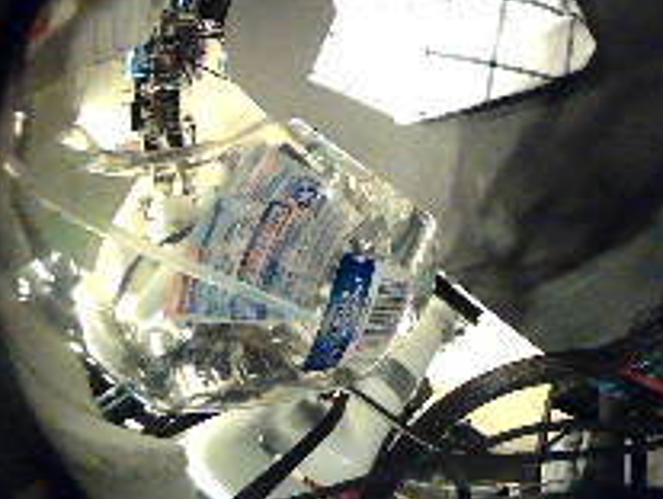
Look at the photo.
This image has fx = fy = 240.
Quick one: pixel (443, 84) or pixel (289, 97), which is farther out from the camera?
Between pixel (443, 84) and pixel (289, 97), the one that lies farther from the camera is pixel (289, 97).
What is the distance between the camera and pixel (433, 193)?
Looking through the camera, pixel (433, 193) is about 24.2 cm away.
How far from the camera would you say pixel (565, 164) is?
By my estimate, pixel (565, 164) is 12.8 cm from the camera.
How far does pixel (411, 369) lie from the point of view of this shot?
The image puts pixel (411, 369) at a depth of 34.7 cm.
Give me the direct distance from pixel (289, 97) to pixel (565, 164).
As the crow flies, pixel (289, 97) to pixel (565, 164) is 40.9 cm.
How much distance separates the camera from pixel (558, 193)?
The image puts pixel (558, 193) at a depth of 14.1 cm.
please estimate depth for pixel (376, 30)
Measured from the camera, pixel (376, 30) is 18.5 cm away.
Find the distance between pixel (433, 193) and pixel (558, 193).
Pixel (558, 193) lies at a distance from pixel (433, 193) of about 13.2 cm.
